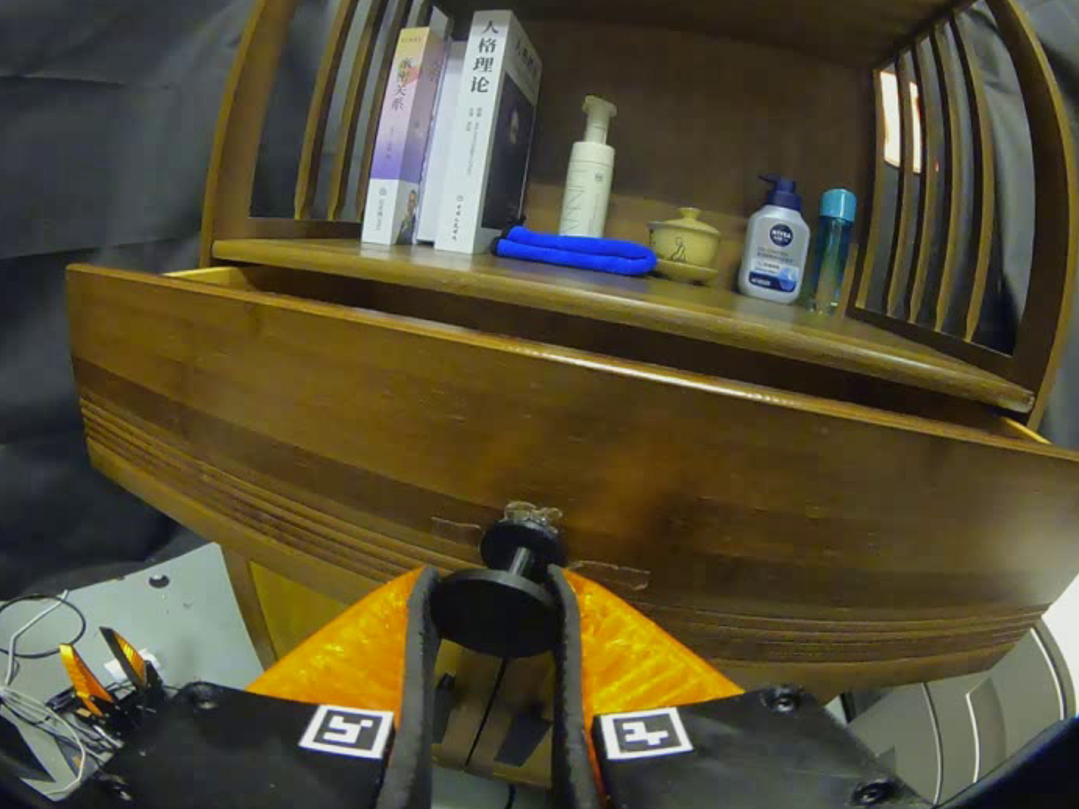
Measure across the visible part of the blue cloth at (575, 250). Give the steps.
Real size ≈ 13.3 cm
Edges: (498, 239), (655, 262)
Size in pixels = sqrt((655 - 498)^2 + (262 - 239)^2) = 159 px
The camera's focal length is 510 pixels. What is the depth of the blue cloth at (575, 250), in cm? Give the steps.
Depth = focal length * real size / size in pixels = 510 * 13.3 / 159 = 42.7 cm
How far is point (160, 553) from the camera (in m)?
0.778
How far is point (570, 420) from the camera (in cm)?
13.9
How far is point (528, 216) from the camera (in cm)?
56.0
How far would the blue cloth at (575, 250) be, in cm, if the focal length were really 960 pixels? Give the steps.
Depth = focal length * real size / size in pixels = 960 * 13.3 / 159 = 80.3 cm
